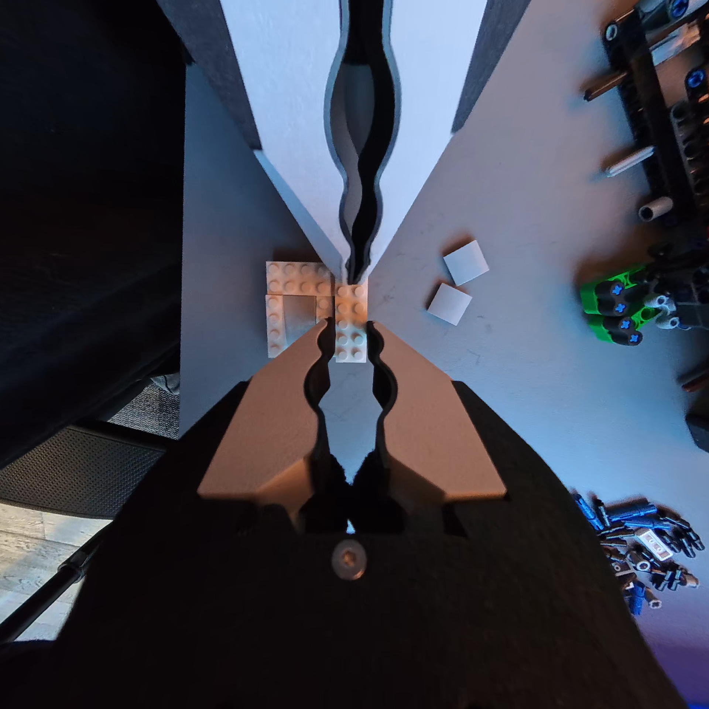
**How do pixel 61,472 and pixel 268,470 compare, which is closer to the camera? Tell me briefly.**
Pixel 268,470 is nearer the lens.

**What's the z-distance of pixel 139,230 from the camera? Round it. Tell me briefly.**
Depth: 6 in.

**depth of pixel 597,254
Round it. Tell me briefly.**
It's roughly 6 in from the lens.

